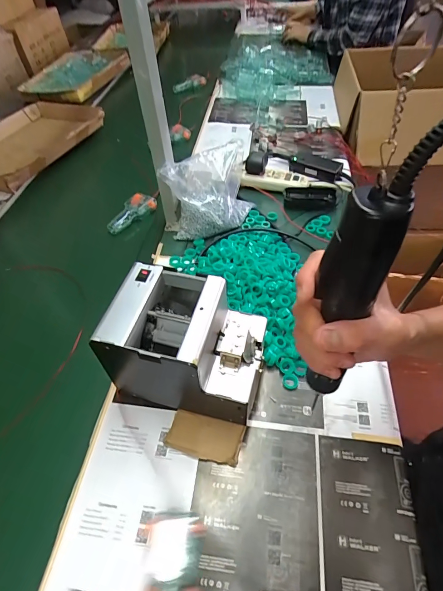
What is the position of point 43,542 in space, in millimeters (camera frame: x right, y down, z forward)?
(-376, 522, 740)

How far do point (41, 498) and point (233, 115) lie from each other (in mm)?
1120

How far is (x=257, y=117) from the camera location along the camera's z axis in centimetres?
99.9

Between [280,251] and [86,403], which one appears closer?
[280,251]

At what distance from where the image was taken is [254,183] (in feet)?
2.571

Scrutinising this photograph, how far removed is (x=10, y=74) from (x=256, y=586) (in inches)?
68.53

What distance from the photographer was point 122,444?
452 mm

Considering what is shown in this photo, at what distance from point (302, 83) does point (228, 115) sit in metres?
0.263

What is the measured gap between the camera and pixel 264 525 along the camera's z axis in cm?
39.5

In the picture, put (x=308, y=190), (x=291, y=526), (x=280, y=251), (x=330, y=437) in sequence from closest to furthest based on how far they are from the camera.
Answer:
(x=291, y=526)
(x=330, y=437)
(x=280, y=251)
(x=308, y=190)

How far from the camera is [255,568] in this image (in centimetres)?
37.3

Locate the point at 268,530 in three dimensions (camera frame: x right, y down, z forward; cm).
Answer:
(5.2, 26.3, 39.3)

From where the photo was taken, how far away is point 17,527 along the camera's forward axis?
0.731m

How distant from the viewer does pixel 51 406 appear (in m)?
0.829

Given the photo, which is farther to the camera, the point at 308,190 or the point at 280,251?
the point at 308,190

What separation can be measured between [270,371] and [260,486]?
155 mm

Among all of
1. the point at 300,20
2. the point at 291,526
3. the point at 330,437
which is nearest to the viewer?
the point at 291,526

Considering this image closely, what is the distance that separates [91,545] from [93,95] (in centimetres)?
124.7

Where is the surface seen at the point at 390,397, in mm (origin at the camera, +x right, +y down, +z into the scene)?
(231, 140, 479)

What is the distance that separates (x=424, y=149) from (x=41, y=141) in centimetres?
102.7

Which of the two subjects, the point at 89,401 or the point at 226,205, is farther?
the point at 89,401

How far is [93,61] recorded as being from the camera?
4.131 feet

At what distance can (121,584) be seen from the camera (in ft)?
1.209
